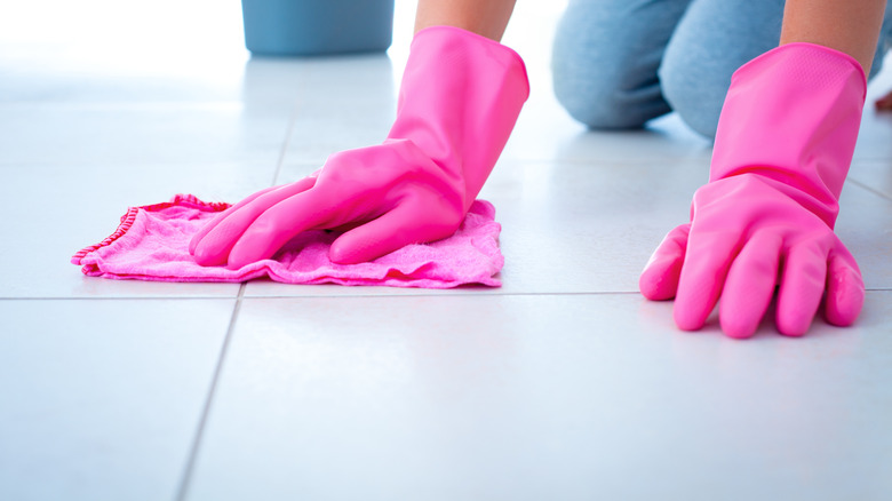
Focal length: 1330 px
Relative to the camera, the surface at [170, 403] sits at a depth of 70.4 centimeters.
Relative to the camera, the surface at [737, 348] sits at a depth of 76.7 centimeters.
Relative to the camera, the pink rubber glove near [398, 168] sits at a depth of 88.9 centimeters.
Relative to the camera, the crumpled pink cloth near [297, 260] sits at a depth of 87.4 centimeters.
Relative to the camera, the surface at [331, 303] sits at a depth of 81.9 centimeters.
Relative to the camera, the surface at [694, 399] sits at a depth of 71.5 centimeters.
